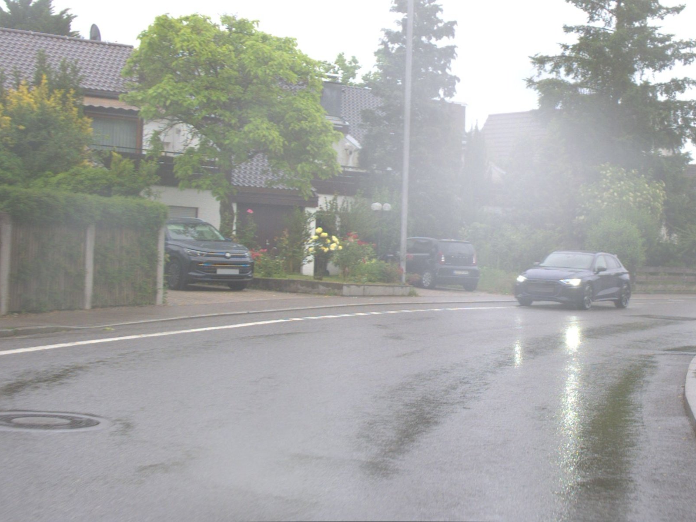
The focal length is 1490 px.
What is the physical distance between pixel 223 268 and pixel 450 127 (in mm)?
17070

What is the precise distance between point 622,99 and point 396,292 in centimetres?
2503

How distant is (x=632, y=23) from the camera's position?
5871 cm

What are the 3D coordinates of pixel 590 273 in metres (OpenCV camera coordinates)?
(5.90, 0.31, 36.30)

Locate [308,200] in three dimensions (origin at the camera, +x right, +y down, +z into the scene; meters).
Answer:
(-1.06, -1.63, 40.17)

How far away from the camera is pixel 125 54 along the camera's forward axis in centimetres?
4770

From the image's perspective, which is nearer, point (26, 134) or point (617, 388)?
point (617, 388)

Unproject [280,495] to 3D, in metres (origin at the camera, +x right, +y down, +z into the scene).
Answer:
(-0.39, 1.34, 8.54)

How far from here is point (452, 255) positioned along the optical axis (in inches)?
1616

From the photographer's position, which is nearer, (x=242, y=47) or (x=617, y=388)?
(x=617, y=388)

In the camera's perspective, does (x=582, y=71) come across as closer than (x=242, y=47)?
No

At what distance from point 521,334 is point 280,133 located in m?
14.3

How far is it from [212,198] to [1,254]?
21006 mm

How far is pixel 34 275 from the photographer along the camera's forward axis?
23536 millimetres

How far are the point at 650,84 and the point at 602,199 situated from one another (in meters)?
6.55

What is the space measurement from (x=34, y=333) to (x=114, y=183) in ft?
27.6

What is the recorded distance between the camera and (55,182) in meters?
28.4

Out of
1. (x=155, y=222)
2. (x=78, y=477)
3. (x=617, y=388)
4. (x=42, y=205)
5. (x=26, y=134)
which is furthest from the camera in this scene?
(x=26, y=134)

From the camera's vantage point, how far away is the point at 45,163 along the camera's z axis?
97.3 ft

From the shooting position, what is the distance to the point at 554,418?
12.6m

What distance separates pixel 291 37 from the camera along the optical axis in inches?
1543

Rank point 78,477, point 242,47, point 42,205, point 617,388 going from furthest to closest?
point 242,47 > point 42,205 > point 617,388 > point 78,477

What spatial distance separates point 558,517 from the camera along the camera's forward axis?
8.24 meters
